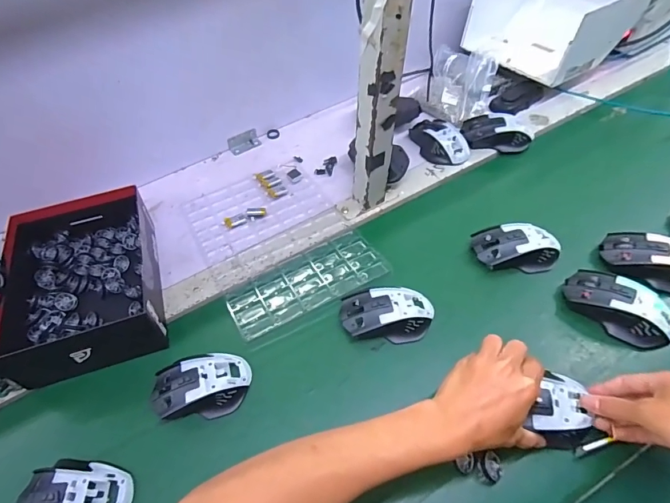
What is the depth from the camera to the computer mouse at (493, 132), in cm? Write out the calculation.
Opposite edges: (460, 127), (533, 139)
Actual span parallel to the image plane ≈ 12.8 cm
Span in the image = √((533 - 460)² + (139 - 127)²) = 74 px
Focal length ≈ 410 px
Distance = focal length · actual span / span in the image = 410 · 12.8 / 74 = 70.9 cm
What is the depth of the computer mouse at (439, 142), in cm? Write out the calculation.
Opposite edges: (410, 139), (465, 139)
Actual span parallel to the image plane ≈ 9.7 cm
Span in the image = 465 - 410 = 55 px
Distance = focal length · actual span / span in the image = 410 · 9.7 / 55 = 72.3 cm
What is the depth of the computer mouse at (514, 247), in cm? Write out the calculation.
Opposite edges: (470, 243), (560, 251)
Actual span parallel to the image plane ≈ 12.7 cm
Span in the image = √((560 - 470)² + (251 - 243)²) = 90 px
Distance = focal length · actual span / span in the image = 410 · 12.7 / 90 = 57.9 cm
